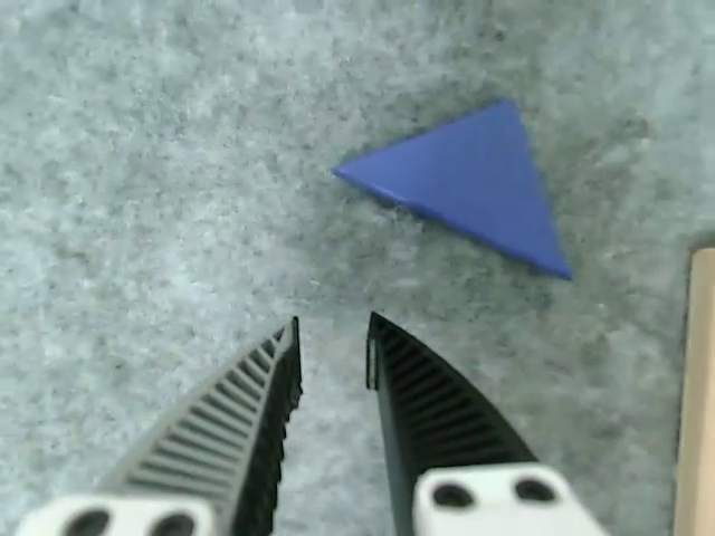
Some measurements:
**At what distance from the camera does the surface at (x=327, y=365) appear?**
Estimated at 14.1 centimetres.

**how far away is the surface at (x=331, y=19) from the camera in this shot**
The depth is 12.5 centimetres.

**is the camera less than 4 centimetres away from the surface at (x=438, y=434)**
No

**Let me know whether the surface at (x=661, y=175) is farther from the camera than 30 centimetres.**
No

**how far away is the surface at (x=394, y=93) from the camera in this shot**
Maybe 12.8 centimetres.

